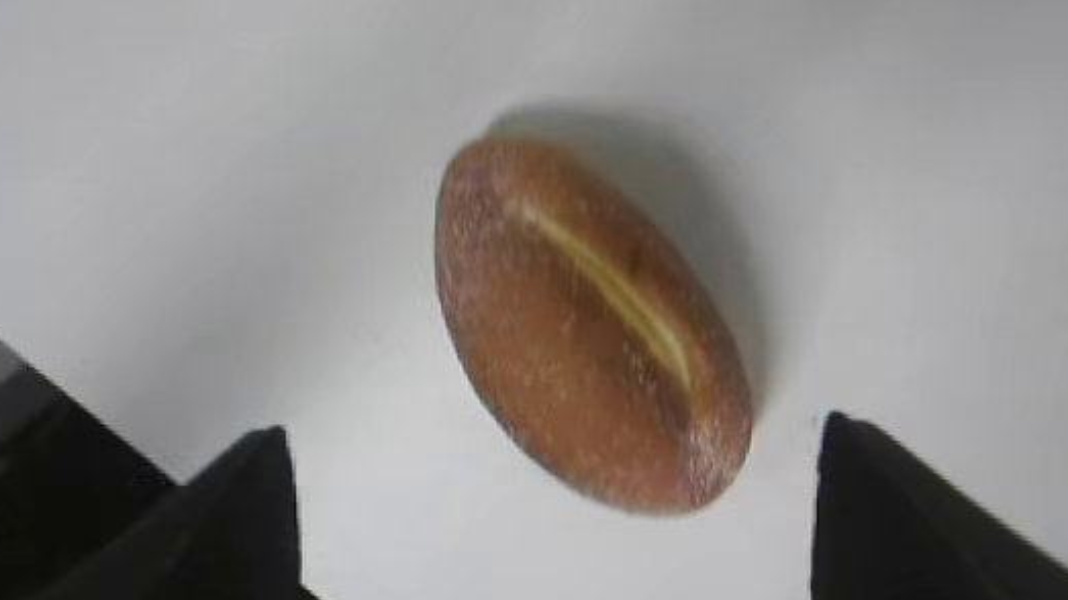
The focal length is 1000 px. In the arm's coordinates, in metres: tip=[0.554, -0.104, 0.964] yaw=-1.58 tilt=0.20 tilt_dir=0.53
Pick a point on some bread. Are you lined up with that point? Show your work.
Bread: at (593, 325)
Going straight down, the gripper lands at: (595, 265)
Offset right in the image ≈ 0.000 m
Offset up in the image ≈ -0.014 m
Image right, in the arm's axes = (cos(yaw), sin(yaw)) = (cos(-1.58), sin(-1.58)) = (-0.009, -1.000)
Image up, in the arm's axes = (-sin(yaw), cos(yaw)) = (1.000, -0.009)
Move = offset right × image right + offset up × image up = 0.000 × (-0.009, -1.000) + (-0.014) × (1.000, -0.009) = (-0.014, 0.000) m
New position = tip + move = (0.554, -0.104) + (-0.014, 0.000) = (0.540, -0.104) m
Length of the move = √((-0.014)² + 0.000²) = 0.014 m
Lined up (within 0.02 m)? 0.014 < 0.02, so yes
